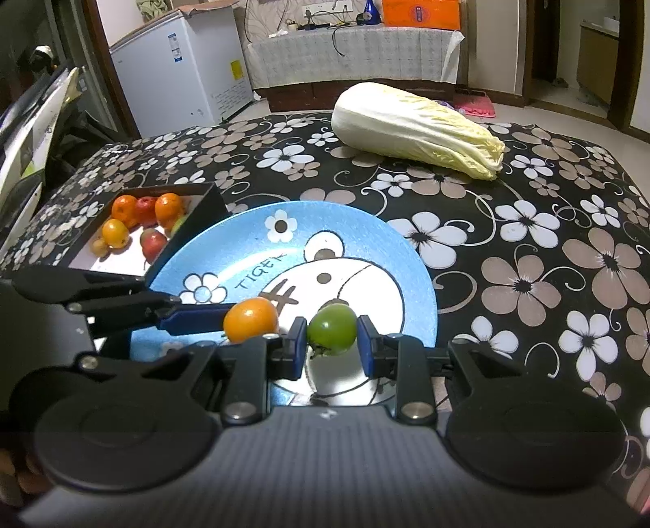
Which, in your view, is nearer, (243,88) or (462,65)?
(462,65)

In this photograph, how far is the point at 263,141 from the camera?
438mm

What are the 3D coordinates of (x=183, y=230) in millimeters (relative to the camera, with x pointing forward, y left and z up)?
(239, 126, 17)

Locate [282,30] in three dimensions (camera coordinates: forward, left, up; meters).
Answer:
(1.665, 0.330, 1.518)

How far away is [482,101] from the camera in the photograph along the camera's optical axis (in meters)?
1.542

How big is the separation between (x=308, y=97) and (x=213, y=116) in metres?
0.634

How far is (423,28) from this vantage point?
3.895ft

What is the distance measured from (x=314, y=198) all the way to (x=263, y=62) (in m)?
1.711

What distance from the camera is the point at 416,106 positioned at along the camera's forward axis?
0.961ft

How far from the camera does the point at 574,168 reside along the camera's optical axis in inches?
11.75

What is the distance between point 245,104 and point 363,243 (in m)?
2.201

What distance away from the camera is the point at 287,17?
64.52 inches

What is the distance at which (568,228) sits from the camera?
231 mm

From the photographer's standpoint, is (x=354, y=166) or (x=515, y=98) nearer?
(x=354, y=166)

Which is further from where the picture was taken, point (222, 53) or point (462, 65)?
point (222, 53)

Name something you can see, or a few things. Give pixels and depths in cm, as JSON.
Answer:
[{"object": "small green fruit", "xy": [332, 330], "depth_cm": 13.7}, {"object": "orange fruit", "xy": [251, 319], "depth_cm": 16.6}]

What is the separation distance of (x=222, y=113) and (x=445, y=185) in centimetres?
192.9

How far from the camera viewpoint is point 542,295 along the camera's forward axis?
0.622 ft
